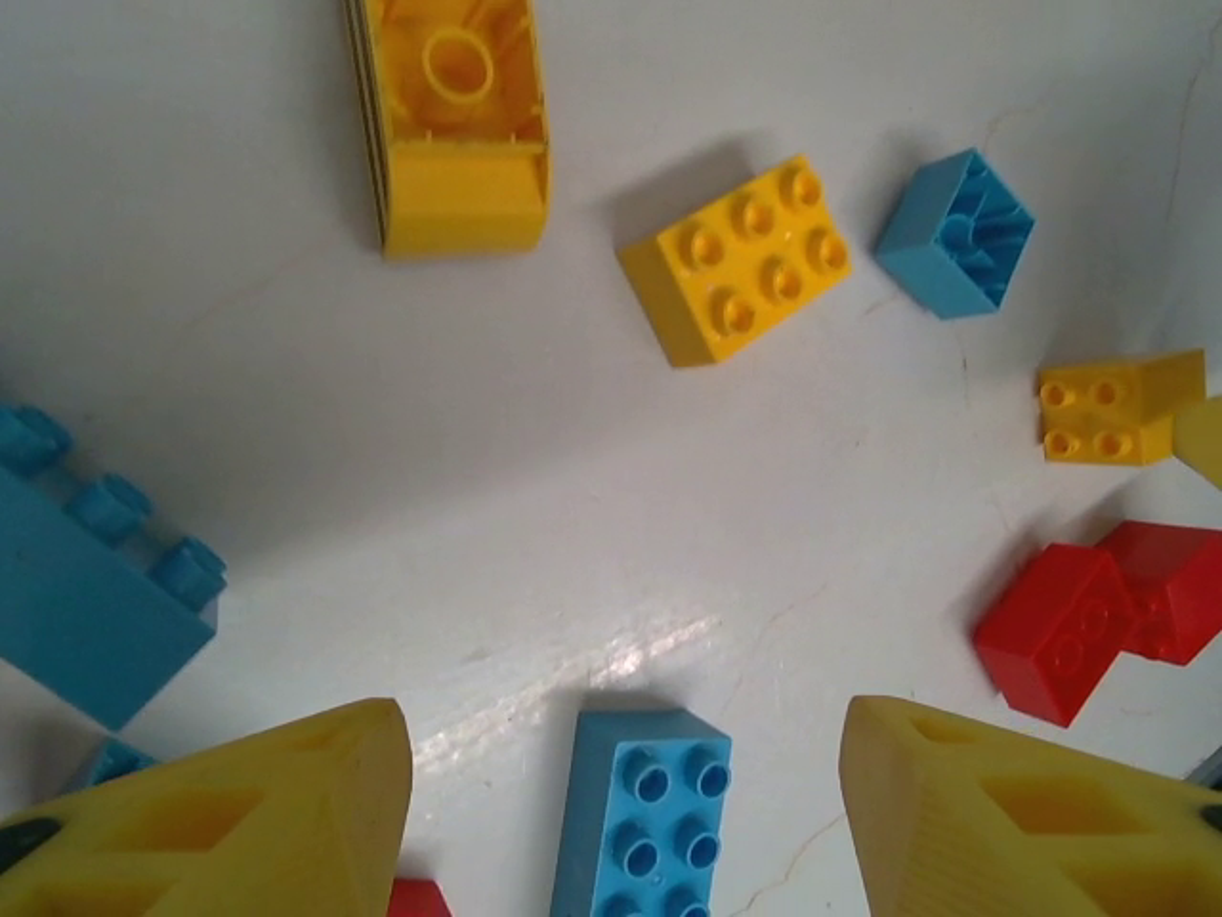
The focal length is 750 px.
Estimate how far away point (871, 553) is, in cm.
21.8
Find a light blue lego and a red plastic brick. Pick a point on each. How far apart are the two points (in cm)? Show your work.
Light blue lego: at (652, 772), depth ≈ 16.4 cm
Red plastic brick: at (1051, 639), depth ≈ 22.4 cm
Offset across the image ≈ 12.4 cm
Depth offset = 22.4 - 16.4 = 6.0 cm
Straight-line distance = √(offset across the image² + depth offset²) = √(12.4² + 6.0²) = 13.8 cm
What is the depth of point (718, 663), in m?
0.20
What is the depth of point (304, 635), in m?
0.15
